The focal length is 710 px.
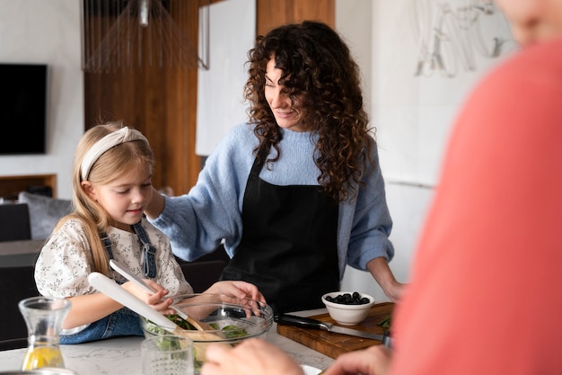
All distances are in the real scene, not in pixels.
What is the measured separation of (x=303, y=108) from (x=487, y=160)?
4.92 ft

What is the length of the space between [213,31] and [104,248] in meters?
4.93

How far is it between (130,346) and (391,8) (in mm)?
3019

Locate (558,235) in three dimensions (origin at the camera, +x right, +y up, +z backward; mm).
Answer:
(169, -29, -435)

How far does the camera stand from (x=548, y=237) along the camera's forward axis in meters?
0.43

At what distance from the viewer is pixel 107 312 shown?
4.85 ft

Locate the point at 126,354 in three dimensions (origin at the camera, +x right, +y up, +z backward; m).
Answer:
(-0.32, -0.34, -1.46)

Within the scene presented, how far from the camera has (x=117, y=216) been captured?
5.58 ft

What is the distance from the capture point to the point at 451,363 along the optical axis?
46 centimetres

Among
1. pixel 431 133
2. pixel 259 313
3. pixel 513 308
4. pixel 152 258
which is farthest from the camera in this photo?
pixel 431 133

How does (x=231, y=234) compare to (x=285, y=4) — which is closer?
(x=231, y=234)

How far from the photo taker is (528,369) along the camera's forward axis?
447mm

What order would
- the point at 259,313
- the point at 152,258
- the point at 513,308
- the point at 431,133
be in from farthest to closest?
the point at 431,133 > the point at 152,258 > the point at 259,313 > the point at 513,308

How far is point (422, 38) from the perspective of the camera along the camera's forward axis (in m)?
3.80

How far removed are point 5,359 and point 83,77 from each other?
582 centimetres

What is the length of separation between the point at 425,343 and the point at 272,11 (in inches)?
199

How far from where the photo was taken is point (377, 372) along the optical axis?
2.69 feet

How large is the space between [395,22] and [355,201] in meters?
2.28

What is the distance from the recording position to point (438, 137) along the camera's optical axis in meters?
3.72

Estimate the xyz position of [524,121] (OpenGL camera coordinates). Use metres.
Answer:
(0.15, 0.04, -0.43)

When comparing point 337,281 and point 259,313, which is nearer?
point 259,313

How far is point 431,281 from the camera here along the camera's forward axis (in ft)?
1.50

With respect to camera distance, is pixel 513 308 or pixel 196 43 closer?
pixel 513 308
